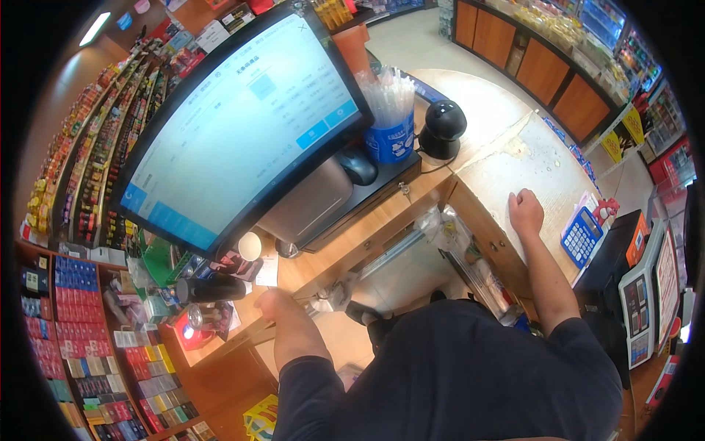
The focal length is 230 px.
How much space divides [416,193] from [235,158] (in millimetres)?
433

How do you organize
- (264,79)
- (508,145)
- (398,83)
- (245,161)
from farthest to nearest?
(508,145), (398,83), (245,161), (264,79)

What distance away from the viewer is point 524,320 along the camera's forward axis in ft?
2.431

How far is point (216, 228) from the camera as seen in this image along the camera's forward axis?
303 millimetres

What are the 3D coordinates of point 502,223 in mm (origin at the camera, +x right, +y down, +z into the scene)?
(368, -28, 493)

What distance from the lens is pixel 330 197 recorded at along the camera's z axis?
17.88 inches

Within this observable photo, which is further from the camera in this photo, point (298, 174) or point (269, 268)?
point (269, 268)

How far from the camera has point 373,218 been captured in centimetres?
56.6

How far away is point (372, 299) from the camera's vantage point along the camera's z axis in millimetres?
1372

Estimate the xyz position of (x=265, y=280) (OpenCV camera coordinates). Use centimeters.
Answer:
(-26.9, 13.3, 59.6)

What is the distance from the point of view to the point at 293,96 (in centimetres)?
24.0

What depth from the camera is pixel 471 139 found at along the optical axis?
0.550 meters

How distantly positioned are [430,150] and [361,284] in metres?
1.020

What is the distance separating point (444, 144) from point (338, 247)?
362mm

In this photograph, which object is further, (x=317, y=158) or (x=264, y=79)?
(x=317, y=158)

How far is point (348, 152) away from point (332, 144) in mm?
172

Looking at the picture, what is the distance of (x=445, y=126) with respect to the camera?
1.376ft

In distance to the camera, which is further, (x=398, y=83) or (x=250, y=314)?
(x=250, y=314)

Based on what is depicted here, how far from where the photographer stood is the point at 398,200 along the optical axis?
22.29 inches

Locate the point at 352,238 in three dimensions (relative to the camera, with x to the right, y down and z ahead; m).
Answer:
(-0.017, 0.010, 0.562)

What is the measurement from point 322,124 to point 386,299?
1238 millimetres

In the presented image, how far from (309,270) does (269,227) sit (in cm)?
19.0

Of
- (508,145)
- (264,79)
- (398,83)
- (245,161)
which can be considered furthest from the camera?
(508,145)
